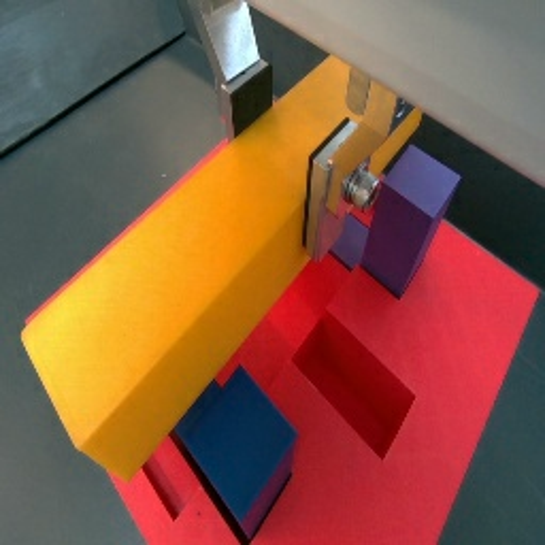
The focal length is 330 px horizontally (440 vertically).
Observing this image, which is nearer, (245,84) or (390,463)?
(245,84)

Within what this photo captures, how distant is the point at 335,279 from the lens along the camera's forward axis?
227 mm

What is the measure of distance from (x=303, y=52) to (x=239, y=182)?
0.269 metres

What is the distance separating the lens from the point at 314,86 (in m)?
0.150

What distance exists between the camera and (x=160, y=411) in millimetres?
105

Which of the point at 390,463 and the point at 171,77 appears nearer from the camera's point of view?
the point at 390,463

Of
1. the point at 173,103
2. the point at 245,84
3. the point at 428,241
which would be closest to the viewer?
the point at 245,84

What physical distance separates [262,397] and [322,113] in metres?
0.092

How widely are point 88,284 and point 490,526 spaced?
243 millimetres

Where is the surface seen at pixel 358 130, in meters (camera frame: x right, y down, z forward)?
(0.029, -0.034, 0.105)

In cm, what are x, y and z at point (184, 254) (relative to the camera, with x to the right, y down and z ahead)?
(-2.7, -0.4, 10.8)

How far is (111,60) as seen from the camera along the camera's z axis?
404 mm

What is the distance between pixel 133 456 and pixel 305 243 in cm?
8.4

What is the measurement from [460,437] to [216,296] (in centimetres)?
14.7

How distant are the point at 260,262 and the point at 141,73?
386 millimetres

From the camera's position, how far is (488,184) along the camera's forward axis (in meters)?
0.267

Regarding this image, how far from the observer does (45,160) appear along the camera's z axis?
1.145 feet

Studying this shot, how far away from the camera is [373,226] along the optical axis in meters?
0.194

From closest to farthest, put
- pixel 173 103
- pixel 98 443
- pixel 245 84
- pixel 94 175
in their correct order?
pixel 98 443, pixel 245 84, pixel 94 175, pixel 173 103

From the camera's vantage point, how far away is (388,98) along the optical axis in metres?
0.093

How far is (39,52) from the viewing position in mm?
368

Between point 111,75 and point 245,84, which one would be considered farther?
point 111,75

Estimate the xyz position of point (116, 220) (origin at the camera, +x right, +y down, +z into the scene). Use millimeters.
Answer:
(-142, -37, 311)
